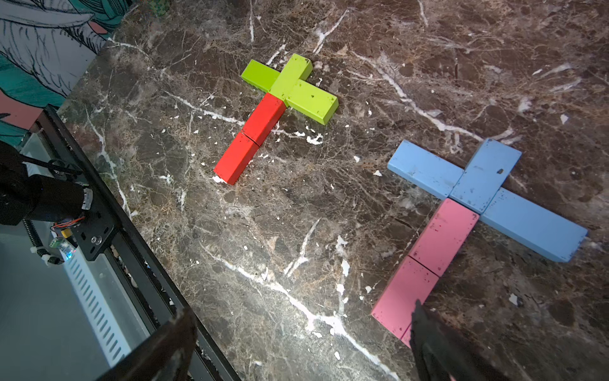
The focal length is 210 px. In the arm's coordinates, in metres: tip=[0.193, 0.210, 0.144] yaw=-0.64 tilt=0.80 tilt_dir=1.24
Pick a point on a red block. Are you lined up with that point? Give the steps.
Red block: pixel (269, 110)
Spot straight below the gripper: (341, 287)
Offset right in the image ≈ -0.080 m
Offset up in the image ≈ 0.198 m
Image right, in the arm's axes = (cos(yaw), sin(yaw)) = (cos(-0.64), sin(-0.64)) = (0.802, -0.597)
Image up, in the arm's axes = (-sin(yaw), cos(yaw)) = (0.597, 0.802)
Move = offset right * image right + offset up * image up = -0.080 * (0.802, -0.597) + 0.198 * (0.597, 0.802) = (0.054, 0.207) m
Goal = tip + move = (0.193, 0.210) + (0.054, 0.207) = (0.247, 0.417) m
Distance to move = sqrt(0.054^2 + 0.207^2) = 0.214 m
Lined up (within 0.02 m)? 0.214 >= 0.02, so no
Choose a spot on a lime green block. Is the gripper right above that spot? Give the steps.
Lime green block: pixel (258, 74)
Spot straight below the gripper: (341, 287)
Offset right in the image ≈ -0.099 m
Offset up in the image ≈ 0.255 m
Image right, in the arm's axes = (cos(yaw), sin(yaw)) = (cos(-0.64), sin(-0.64)) = (0.802, -0.597)
Image up, in the arm's axes = (-sin(yaw), cos(yaw)) = (0.597, 0.802)
Move = offset right * image right + offset up * image up = -0.099 * (0.802, -0.597) + 0.255 * (0.597, 0.802) = (0.073, 0.264) m
Goal = tip + move = (0.193, 0.210) + (0.073, 0.264) = (0.266, 0.474) m
Distance to move = sqrt(0.073^2 + 0.264^2) = 0.274 m
Lined up (within 0.02 m)? 0.274 >= 0.02, so no
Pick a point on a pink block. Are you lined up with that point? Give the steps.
Pink block: pixel (434, 250)
Spot straight below the gripper: (341, 287)
Offset right in the image ≈ 0.086 m
Offset up in the image ≈ 0.033 m
Image right, in the arm's axes = (cos(yaw), sin(yaw)) = (cos(-0.64), sin(-0.64)) = (0.802, -0.597)
Image up, in the arm's axes = (-sin(yaw), cos(yaw)) = (0.597, 0.802)
Move = offset right * image right + offset up * image up = 0.086 * (0.802, -0.597) + 0.033 * (0.597, 0.802) = (0.089, -0.025) m
Goal = tip + move = (0.193, 0.210) + (0.089, -0.025) = (0.282, 0.185) m
Distance to move = sqrt(0.089^2 + (-0.025)^2) = 0.092 m
Lined up (within 0.02 m)? 0.092 >= 0.02, so no
